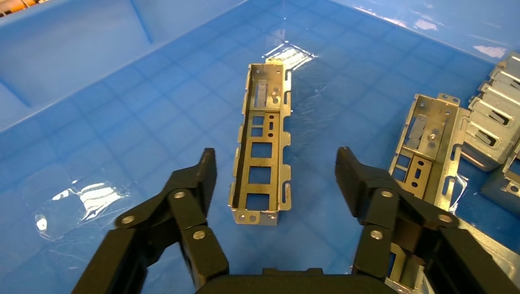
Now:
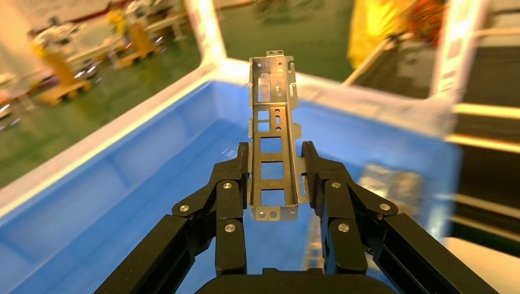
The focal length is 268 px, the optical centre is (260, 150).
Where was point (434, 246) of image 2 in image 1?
on the gripper
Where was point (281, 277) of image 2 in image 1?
on the gripper
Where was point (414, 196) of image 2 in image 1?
out of view
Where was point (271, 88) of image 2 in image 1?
moved
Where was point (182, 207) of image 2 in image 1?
on the gripper
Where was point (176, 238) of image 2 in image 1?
on the gripper
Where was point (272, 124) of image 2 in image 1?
moved
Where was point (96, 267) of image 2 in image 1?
[99, 125]
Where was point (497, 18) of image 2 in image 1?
out of view
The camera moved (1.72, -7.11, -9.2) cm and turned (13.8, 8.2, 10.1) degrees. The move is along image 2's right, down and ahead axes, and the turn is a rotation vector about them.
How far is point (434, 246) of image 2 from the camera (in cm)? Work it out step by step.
Match in image 1: it moves with the camera, so can't triangulate
Depth by eye ≈ 8.6 cm
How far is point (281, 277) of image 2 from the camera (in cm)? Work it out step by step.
Match in image 1: it moves with the camera, so can't triangulate
Depth by eye ≈ 6.9 cm
